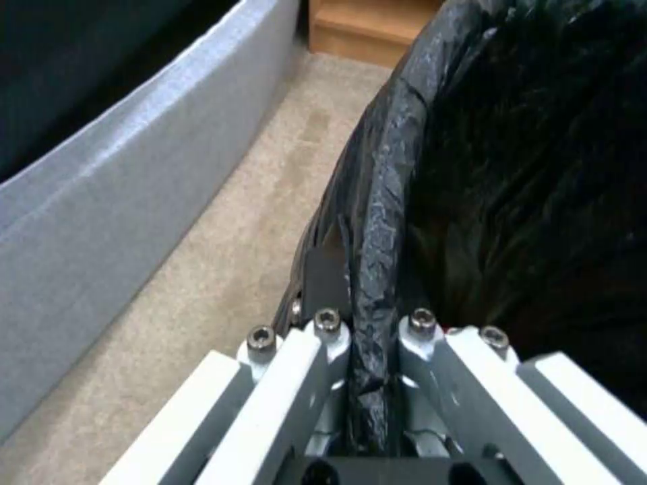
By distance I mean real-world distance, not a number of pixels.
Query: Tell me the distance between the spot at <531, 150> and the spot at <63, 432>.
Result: 502 millimeters.
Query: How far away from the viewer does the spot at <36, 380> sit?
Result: 370 millimeters.
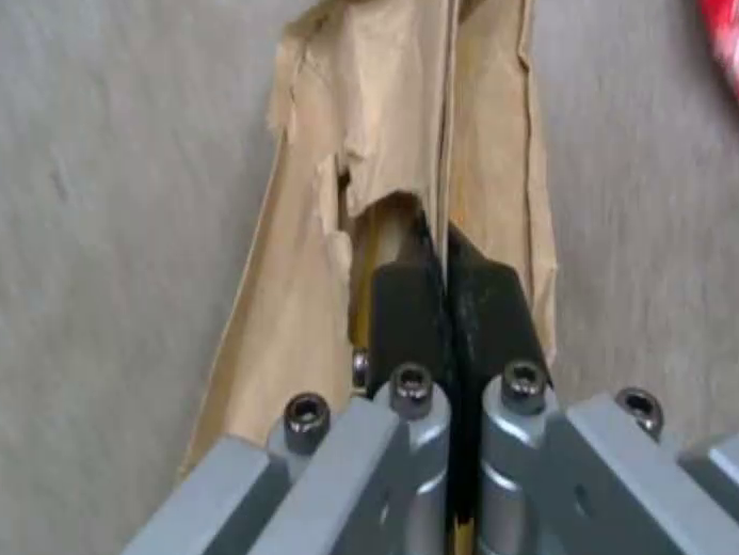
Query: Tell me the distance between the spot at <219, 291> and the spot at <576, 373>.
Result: 137 millimeters.
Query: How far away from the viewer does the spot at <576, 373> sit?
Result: 198 millimeters.
